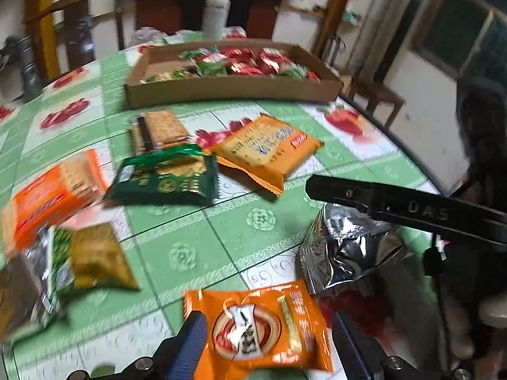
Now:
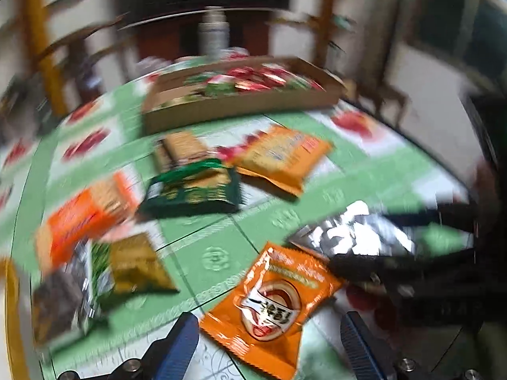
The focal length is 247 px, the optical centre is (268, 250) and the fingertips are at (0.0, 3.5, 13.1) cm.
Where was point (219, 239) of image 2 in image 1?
[188, 235]
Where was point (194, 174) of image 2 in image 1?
[170, 160]
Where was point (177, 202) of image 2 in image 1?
[148, 190]
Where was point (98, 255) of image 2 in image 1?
[59, 245]
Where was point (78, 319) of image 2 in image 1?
[38, 312]
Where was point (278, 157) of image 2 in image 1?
[261, 150]
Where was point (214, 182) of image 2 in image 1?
[190, 170]
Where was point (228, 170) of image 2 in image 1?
[207, 158]
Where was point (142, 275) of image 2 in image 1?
[103, 270]
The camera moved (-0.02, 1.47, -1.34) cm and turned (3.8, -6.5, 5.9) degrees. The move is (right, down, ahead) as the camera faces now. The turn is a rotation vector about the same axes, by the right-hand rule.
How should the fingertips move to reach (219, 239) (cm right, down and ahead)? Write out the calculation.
Same point in image 1: (188, 235)
Lens distortion: small
With the camera's turn undone = (188, 235) rotated by (-3.8, 6.5, -5.9) degrees = (218, 258)
Parallax in y = 258 - 239 = 19 px
Pixels from centre = 258 - 250 = 8 px
Depth = (focal length * move down - pixels from centre * move ahead) / parallax = (247 * 1.47 - 8 * (-1.34)) / 19 = (363.09 - (-10.72)) / 19 = 373.81 / 19 = 19.7 cm
Right of the camera = (x - centre x) * depth / focal length = (219 - 268) * 19.7 / 247 = -3.9 cm
Down from the camera = (y - centre y) * depth / focal length = (239 - 250) * 19.7 / 247 = -0.9 cm
Offset = (right, down, depth) - fingertips = (-3.9, -0.9, 19.7) - (0.0, 3.5, 13.1) = (-3.9, -4.4, 6.6) cm
Between the fingers? no
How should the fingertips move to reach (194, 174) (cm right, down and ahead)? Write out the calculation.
Same point in image 1: (170, 160)
Lens distortion: too large to triangulate
Depth ≈ 20.8 cm
Right of the camera ≈ -6.7 cm
Down from the camera ≈ -6.9 cm
Offset = (right, down, depth) - fingertips = (-6.7, -6.9, 20.8) - (0.0, 3.5, 13.1) = (-6.7, -10.4, 7.7) cm
Between the fingers? no
